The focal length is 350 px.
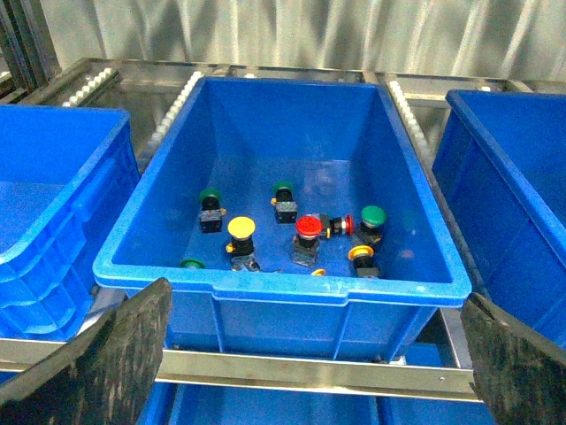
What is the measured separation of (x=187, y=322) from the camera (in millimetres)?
385

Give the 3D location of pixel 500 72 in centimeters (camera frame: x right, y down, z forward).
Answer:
(62.5, -41.6, 100.1)

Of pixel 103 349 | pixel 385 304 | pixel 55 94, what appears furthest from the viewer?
pixel 55 94

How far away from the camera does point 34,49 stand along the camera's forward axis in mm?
890

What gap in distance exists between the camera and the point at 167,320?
0.317 feet

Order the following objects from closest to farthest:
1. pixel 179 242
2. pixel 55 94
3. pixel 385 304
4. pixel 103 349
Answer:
pixel 103 349 < pixel 385 304 < pixel 179 242 < pixel 55 94

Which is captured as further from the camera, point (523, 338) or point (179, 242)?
point (179, 242)

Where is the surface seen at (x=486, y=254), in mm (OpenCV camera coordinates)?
(301, 54, 516)

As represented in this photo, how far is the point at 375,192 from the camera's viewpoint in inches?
24.29

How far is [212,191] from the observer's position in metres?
0.65

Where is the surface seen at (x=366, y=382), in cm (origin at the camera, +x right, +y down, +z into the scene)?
(9.3, 18.2, 38.8)

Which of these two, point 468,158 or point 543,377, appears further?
point 468,158

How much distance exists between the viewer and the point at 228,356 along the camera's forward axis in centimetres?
40.0

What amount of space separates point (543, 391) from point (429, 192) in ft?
1.25

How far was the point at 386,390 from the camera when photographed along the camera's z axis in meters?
0.39

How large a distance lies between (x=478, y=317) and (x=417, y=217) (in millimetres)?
351

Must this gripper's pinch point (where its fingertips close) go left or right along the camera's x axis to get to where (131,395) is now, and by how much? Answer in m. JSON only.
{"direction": "left", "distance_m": 0.043}

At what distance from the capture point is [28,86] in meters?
0.90

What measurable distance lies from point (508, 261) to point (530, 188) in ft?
0.32

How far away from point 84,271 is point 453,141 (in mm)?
635

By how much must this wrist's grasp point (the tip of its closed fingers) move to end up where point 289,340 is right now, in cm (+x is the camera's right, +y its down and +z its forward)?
(-0.1, 12.0, 30.5)

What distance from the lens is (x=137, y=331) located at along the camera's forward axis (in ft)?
0.26

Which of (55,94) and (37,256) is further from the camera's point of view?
(55,94)

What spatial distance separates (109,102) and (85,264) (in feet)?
2.37

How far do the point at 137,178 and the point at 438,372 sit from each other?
51.9 centimetres

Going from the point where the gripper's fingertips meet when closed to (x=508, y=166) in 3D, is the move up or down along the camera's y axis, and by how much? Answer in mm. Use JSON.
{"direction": "up", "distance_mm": 90}

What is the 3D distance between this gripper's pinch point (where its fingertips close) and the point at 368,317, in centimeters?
28.7
